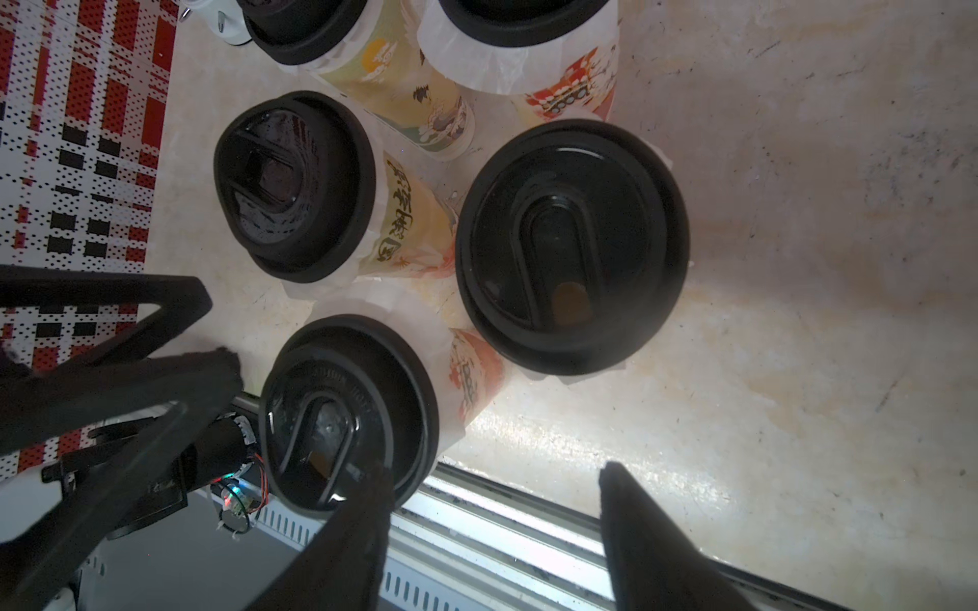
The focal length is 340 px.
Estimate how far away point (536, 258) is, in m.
0.126
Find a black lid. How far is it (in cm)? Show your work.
Pixel: (293, 154)
Opposite edges: (225, 217), (373, 159)
Size in the image = sqrt((373 - 225)^2 + (217 - 159)^2) = 159 px
Actual size: about 8.0 cm
Distance = focal length * actual size / size in the image = 340 * 8.0 / 159 = 17.1 cm
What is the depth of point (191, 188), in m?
0.477
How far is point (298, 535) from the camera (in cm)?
38.5
